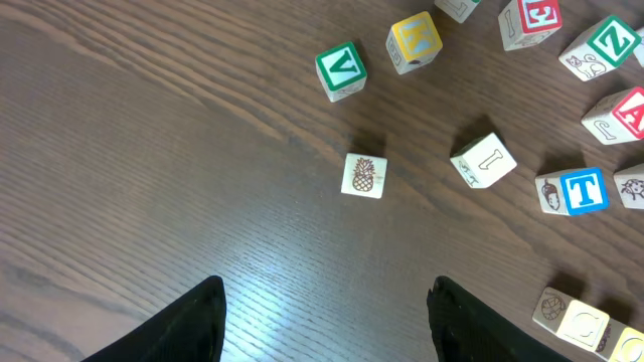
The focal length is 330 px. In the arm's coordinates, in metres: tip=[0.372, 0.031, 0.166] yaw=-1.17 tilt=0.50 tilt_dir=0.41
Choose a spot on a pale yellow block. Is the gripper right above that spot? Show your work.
Pale yellow block: pixel (585, 322)
Spot straight below the gripper: (323, 232)
Gap right in the picture ≈ 0.188 m
Gap up in the picture ≈ -0.059 m
Picture right, in the arm's axes = (cos(yaw), sin(yaw)) = (cos(-1.17), sin(-1.17)) = (0.390, -0.921)
Picture up, in the arm's axes = (-sin(yaw), cos(yaw)) = (0.921, 0.390)
Move = gap right * picture right + gap up * picture up = 0.188 * (0.390, -0.921) + (-0.059) * (0.921, 0.390) = (0.019, -0.196) m
Goal = tip + move = (0.372, 0.031) + (0.019, -0.196) = (0.391, -0.165) m
Length of the move = sqrt(0.019^2 + (-0.196)^2) = 0.197 m
Lined up (within 0.02 m)? 0.197 >= 0.02, so no
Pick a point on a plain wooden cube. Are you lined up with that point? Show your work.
Plain wooden cube: pixel (484, 161)
Spot straight below the gripper: (323, 232)
Gap right in the picture ≈ 0.116 m
Gap up in the picture ≈ 0.056 m
Picture right, in the arm's axes = (cos(yaw), sin(yaw)) = (cos(-1.17), sin(-1.17)) = (0.390, -0.921)
Picture up, in the arm's axes = (-sin(yaw), cos(yaw)) = (0.921, 0.390)
Move = gap right * picture right + gap up * picture up = 0.116 * (0.390, -0.921) + 0.056 * (0.921, 0.390) = (0.097, -0.085) m
Goal = tip + move = (0.372, 0.031) + (0.097, -0.085) = (0.469, -0.054) m
Length of the move = sqrt(0.097^2 + (-0.085)^2) = 0.129 m
Lined up (within 0.02 m)? 0.129 >= 0.02, so no
